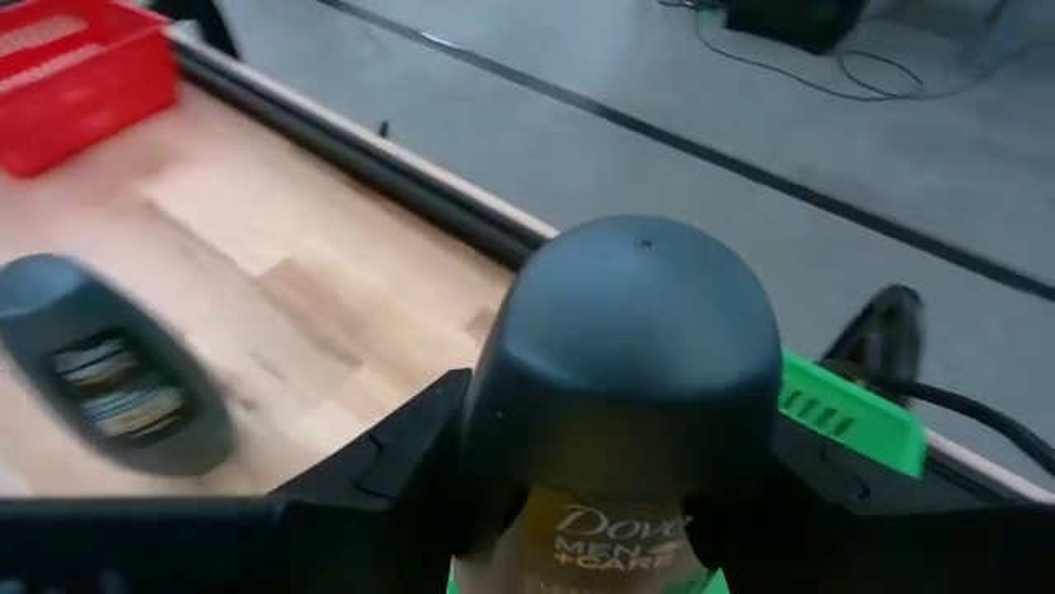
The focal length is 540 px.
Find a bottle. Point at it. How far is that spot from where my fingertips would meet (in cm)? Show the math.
Where the fingertips would meet: pixel (579, 389), depth ≈ 10.9 cm
Bottle: pixel (119, 378), depth ≈ 18.1 cm
Ahead = object depth − fingertip depth = 18.1 − 10.9 = 7.2 cm
Right of the fingertips ≈ -15.0 cm
Down from the fingertips ≈ 0.9 cm
Total distance = √(ahead² + right² + down²) = √(7.2² + (-15.0)² + 0.9²) = 16.7 cm
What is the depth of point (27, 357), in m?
0.167
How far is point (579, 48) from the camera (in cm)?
228.3
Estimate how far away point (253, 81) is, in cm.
40.9
